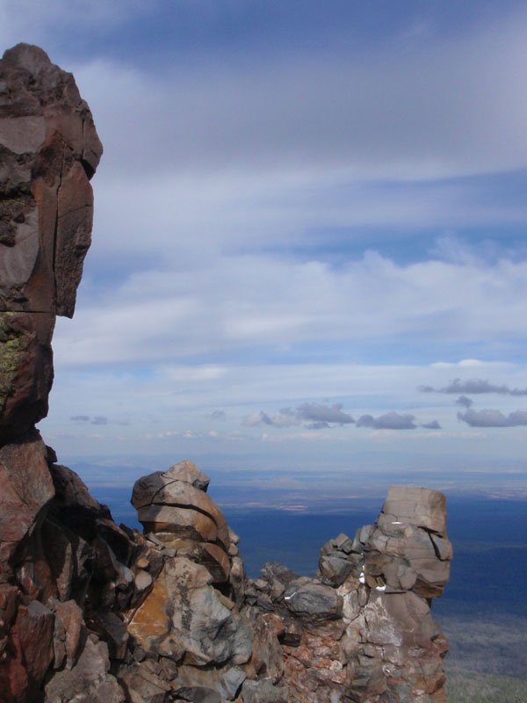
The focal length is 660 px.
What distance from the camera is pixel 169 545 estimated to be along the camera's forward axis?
21.0m

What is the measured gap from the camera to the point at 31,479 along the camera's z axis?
1381 centimetres

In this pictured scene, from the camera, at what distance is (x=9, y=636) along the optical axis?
12.1 metres

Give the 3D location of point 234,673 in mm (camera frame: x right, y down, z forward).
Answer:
(-839, 9460, 19422)

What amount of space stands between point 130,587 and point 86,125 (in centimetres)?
1216

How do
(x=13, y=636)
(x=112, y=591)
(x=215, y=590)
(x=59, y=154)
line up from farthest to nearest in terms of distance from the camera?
(x=215, y=590)
(x=112, y=591)
(x=59, y=154)
(x=13, y=636)

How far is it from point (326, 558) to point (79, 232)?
15944 millimetres

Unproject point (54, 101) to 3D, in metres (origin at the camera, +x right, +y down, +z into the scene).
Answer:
(-4.61, -5.53, 14.62)

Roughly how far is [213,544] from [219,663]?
364 centimetres

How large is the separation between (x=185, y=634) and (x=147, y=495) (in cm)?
479

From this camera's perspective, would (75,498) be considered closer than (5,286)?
No

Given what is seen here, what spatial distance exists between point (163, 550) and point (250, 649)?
13.1 feet

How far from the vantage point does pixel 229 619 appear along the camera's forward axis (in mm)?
19734

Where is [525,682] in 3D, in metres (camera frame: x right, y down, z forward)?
(30.45, 38.40, 76.75)

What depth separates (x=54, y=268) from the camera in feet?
47.7

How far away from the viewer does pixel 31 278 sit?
13.7m

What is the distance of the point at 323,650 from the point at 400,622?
2877 millimetres

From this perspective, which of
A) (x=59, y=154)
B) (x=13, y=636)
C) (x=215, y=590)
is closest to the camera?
(x=13, y=636)

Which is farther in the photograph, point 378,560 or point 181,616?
point 378,560

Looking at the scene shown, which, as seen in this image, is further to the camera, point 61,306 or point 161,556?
point 161,556

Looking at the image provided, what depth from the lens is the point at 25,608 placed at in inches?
496

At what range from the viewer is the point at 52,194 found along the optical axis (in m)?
14.4

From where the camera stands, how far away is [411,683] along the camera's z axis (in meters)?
22.3
